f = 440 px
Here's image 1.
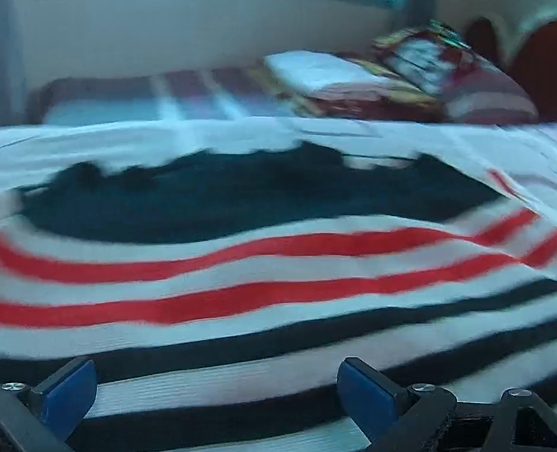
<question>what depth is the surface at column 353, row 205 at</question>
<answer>30.1 centimeters.</answer>
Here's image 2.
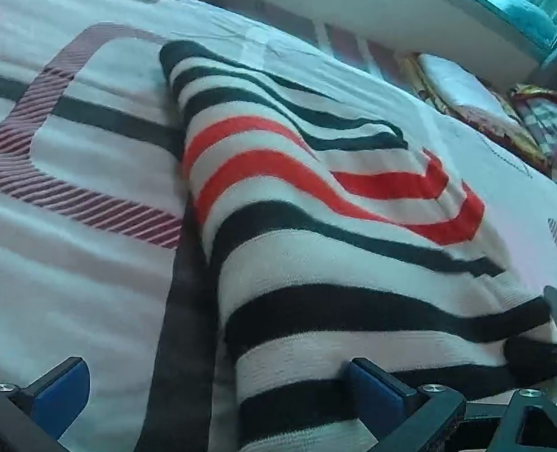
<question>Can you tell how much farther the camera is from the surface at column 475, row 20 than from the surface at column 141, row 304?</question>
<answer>162.8 centimeters.</answer>
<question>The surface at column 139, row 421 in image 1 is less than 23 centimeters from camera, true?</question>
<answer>Yes.</answer>
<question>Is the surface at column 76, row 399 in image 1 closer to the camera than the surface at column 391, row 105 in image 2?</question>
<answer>Yes.</answer>
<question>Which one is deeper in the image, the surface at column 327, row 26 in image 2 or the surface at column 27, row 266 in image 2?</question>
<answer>The surface at column 327, row 26 in image 2.</answer>
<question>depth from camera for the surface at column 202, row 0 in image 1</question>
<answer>165.2 centimeters.</answer>
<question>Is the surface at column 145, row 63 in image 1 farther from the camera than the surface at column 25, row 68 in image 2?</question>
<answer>Yes.</answer>
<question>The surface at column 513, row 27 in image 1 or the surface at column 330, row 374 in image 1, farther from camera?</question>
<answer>The surface at column 513, row 27 in image 1.</answer>
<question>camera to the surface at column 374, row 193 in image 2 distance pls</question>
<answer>27.3 centimeters.</answer>
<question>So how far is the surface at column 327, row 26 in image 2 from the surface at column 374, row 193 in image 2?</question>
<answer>172.0 centimeters.</answer>
